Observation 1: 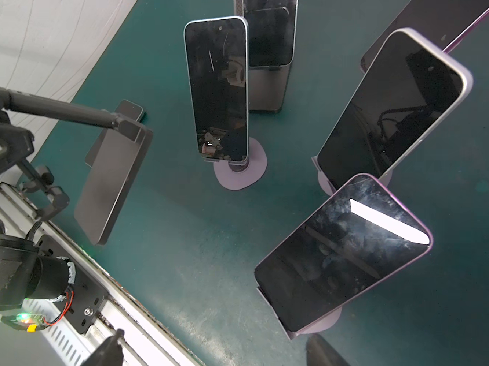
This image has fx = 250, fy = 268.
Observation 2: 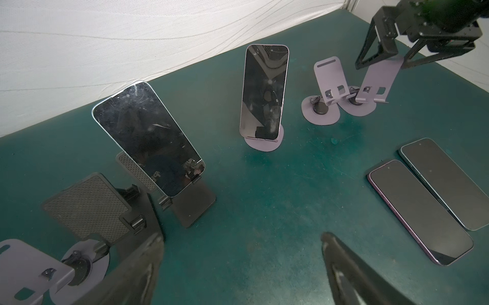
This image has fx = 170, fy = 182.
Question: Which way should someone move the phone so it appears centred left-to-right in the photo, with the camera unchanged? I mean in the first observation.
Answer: left

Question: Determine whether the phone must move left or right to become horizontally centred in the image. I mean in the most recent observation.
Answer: left

